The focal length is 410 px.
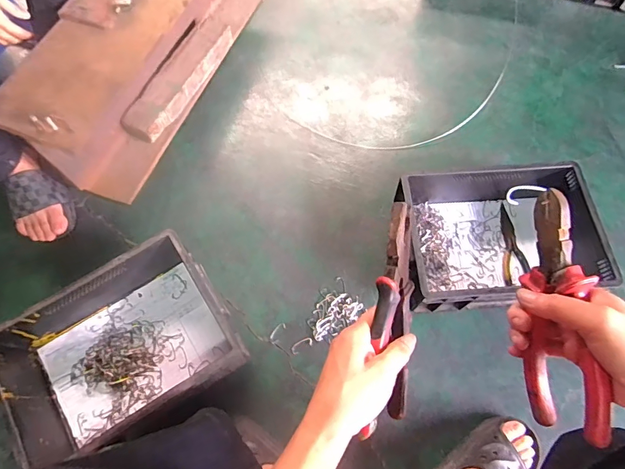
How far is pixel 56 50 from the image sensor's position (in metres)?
0.760

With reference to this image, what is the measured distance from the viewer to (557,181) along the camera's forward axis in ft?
2.500

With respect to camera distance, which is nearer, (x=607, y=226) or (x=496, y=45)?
(x=607, y=226)

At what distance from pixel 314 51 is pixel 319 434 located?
987mm

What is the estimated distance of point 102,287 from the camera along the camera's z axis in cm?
71.3

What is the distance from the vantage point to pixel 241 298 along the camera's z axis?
0.772 metres

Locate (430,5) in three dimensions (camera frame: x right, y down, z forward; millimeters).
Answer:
(324, -626, 1124)

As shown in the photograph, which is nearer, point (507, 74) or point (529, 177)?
point (529, 177)

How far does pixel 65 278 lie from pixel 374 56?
0.862 meters

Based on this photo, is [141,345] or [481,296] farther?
[141,345]

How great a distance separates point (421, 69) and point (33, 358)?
1027 millimetres

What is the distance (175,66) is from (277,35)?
0.963 ft

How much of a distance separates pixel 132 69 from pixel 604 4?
1.182 metres

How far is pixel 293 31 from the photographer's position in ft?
3.562

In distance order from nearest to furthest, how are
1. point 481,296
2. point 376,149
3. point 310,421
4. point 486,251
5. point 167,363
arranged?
point 310,421 < point 481,296 < point 167,363 < point 486,251 < point 376,149

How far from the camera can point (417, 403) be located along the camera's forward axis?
26.91 inches

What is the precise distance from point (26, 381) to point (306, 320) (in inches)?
18.20

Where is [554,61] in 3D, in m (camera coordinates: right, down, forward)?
(0.614, -0.438, 1.036)

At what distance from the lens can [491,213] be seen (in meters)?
0.837

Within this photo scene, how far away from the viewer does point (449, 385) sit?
2.313 feet

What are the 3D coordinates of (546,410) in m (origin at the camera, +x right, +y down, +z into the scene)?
(0.193, 0.145, 0.331)

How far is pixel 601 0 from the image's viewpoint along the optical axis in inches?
42.50

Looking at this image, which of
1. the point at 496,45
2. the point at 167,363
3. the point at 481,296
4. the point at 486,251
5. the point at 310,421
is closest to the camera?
the point at 310,421
